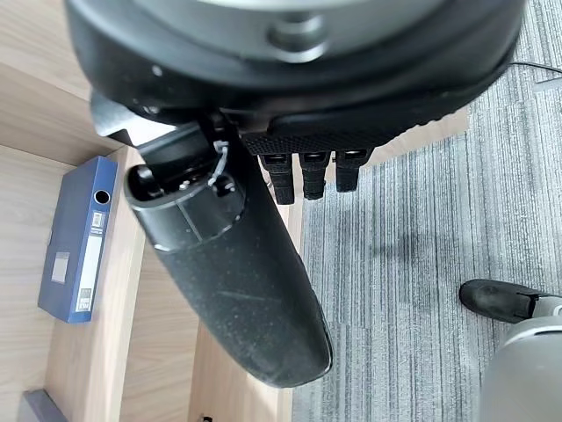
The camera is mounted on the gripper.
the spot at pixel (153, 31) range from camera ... 4.2 centimetres
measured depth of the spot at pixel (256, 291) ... 6.5 centimetres
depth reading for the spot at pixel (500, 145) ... 54.2 centimetres
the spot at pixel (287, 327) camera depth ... 7.2 centimetres
